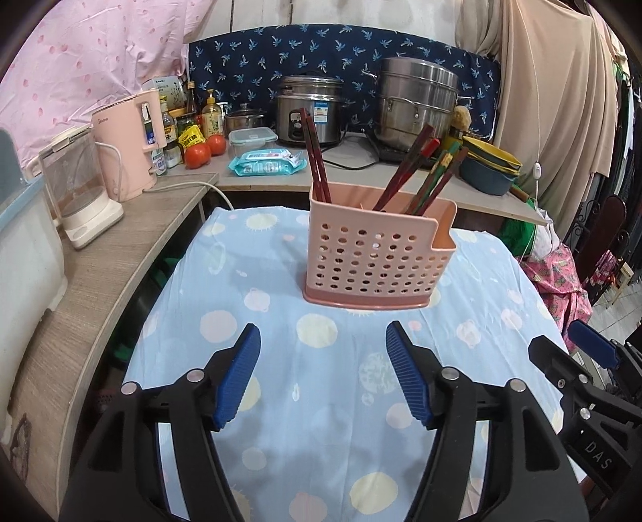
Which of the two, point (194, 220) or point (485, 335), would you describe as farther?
point (194, 220)

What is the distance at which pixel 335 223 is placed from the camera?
249 mm

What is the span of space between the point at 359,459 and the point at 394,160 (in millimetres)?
771

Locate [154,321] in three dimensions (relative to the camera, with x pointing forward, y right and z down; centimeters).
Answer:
(26.8, -22.4, 8.2)

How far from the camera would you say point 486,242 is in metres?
0.49

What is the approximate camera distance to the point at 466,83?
75.0 centimetres

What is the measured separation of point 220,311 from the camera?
0.29m

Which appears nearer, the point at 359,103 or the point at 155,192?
the point at 155,192

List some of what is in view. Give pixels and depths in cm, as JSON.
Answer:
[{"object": "wet wipes pack", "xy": [263, 162], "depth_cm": 57.8}]

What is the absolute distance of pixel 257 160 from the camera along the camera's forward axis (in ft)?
1.89

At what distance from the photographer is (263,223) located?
45.0 cm

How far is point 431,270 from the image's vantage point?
291mm

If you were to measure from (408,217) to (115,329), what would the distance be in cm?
41.7

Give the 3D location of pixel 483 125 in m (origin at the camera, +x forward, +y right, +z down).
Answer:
(0.805, 0.723, -0.601)

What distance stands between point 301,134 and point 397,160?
1.056ft

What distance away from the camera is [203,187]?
481 mm

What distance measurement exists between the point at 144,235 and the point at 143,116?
310 mm

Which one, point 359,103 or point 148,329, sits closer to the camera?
point 148,329
